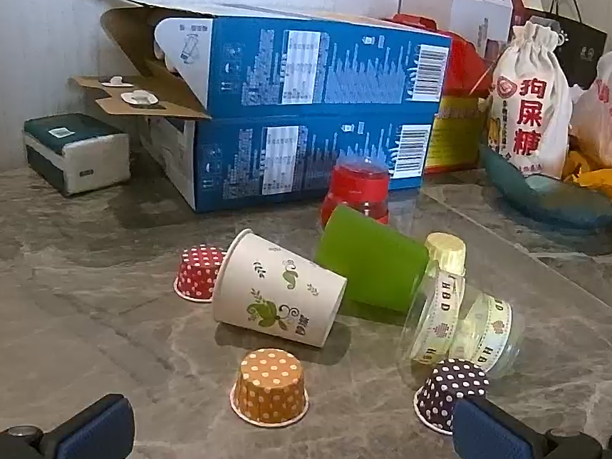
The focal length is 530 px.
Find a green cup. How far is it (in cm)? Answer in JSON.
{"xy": [381, 264], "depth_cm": 40.2}
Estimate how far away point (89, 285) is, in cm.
42.5
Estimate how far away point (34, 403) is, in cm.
30.7
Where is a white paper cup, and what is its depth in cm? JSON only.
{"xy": [270, 289], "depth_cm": 35.6}
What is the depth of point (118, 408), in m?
0.125
